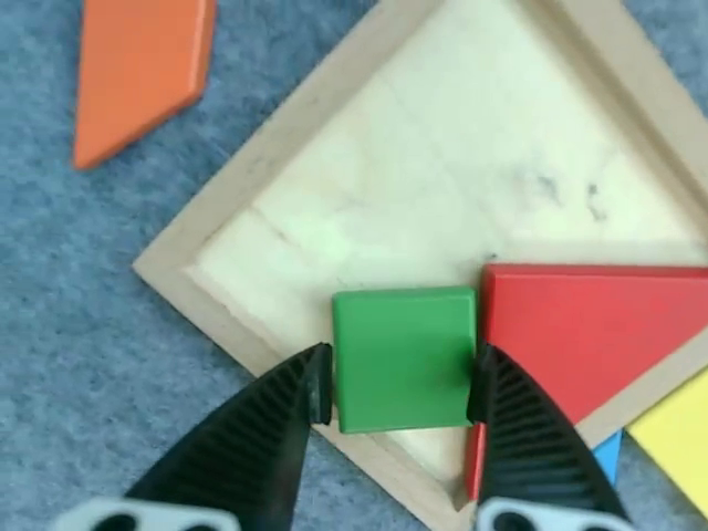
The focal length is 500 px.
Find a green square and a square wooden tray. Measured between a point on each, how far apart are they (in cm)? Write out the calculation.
Green square: pixel (404, 354), depth ≈ 12.1 cm
Square wooden tray: pixel (252, 168), depth ≈ 11.1 cm
Gap across the image ≈ 5.5 cm
Depth gap = 12.1 - 11.1 = 1.0 cm
Total distance = √(gap across the image² + depth gap²) = √(5.5² + 1.0²) = 5.6 cm
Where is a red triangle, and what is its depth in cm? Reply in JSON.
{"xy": [586, 325], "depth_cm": 12.1}
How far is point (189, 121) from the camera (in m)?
0.116
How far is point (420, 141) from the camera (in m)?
0.116
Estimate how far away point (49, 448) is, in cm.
14.1
